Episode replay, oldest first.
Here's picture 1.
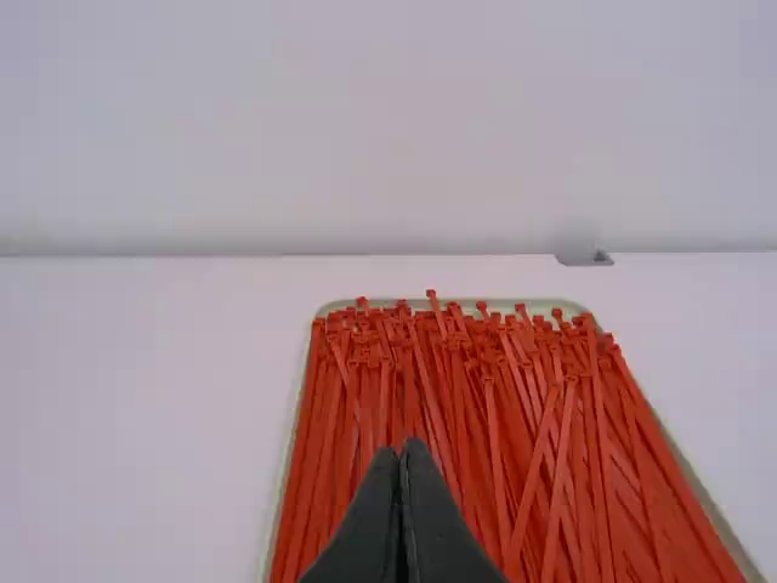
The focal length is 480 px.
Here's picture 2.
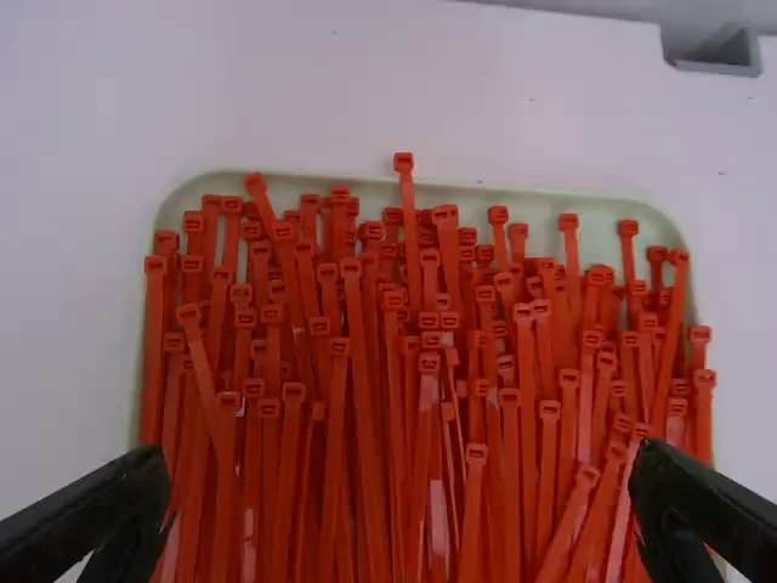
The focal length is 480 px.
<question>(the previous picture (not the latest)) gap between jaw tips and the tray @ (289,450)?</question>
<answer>around 245 mm</answer>
